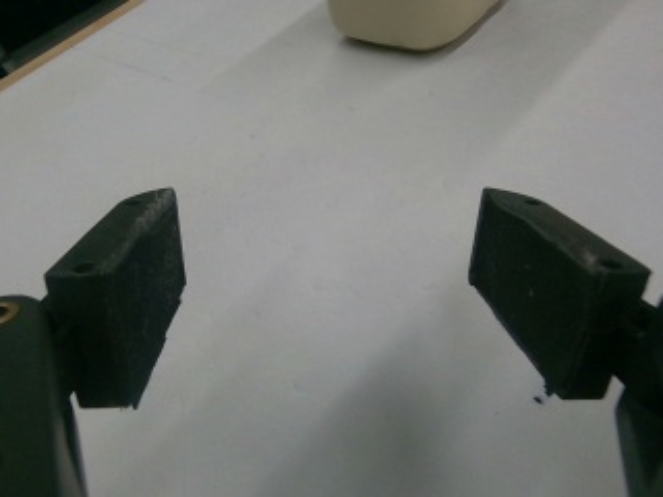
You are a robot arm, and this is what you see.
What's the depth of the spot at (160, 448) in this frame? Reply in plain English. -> Measured from the camera, the spot at (160, 448) is 13.3 centimetres away.
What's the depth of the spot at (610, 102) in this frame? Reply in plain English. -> Measured from the camera, the spot at (610, 102) is 18.3 centimetres away.
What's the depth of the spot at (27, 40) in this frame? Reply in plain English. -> Measured from the camera, the spot at (27, 40) is 135.7 centimetres away.
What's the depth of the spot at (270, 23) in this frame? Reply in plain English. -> Measured from the camera, the spot at (270, 23) is 30.6 centimetres away.
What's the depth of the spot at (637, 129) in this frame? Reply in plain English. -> Measured from the camera, the spot at (637, 129) is 17.2 centimetres away.
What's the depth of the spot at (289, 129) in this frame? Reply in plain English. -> Measured from the camera, the spot at (289, 129) is 22.1 centimetres away.
